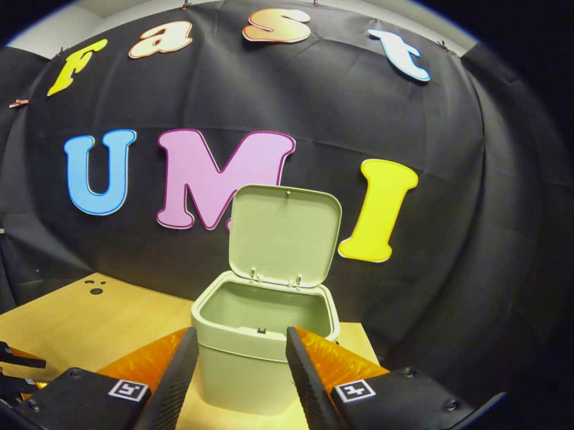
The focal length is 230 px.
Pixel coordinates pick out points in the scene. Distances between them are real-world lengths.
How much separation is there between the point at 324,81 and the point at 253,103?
0.196 meters

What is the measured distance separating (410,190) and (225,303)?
54.9 centimetres

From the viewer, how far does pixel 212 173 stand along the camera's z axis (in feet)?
1.762

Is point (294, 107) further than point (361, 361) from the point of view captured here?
Yes

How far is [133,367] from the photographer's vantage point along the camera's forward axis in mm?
66

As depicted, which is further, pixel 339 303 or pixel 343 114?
pixel 339 303

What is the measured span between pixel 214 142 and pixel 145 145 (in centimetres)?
20.6

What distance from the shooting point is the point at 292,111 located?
0.503 meters

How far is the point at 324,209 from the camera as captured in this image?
38.6 cm

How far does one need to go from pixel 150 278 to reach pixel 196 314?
56.9cm

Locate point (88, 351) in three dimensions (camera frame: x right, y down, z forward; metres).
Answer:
(-0.471, 0.380, 0.287)

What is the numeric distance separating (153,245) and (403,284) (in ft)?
2.602

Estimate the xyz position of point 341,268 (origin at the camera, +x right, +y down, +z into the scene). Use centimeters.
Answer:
(15.5, 16.4, 60.4)

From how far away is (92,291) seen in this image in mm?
563

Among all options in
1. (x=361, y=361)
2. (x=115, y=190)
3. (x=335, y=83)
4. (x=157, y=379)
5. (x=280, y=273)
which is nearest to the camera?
(x=157, y=379)

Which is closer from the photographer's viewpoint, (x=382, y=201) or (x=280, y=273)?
(x=280, y=273)

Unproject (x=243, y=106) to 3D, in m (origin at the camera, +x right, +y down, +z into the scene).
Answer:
(-0.094, -0.309, 0.500)

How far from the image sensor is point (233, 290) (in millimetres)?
426

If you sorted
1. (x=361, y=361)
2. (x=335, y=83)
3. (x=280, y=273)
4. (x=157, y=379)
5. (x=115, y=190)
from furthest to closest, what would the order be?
(x=115, y=190) → (x=335, y=83) → (x=280, y=273) → (x=361, y=361) → (x=157, y=379)

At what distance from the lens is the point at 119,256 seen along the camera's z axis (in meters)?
0.623

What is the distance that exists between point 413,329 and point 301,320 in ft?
1.693

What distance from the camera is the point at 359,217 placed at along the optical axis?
1.845 feet

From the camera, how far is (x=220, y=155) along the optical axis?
528mm
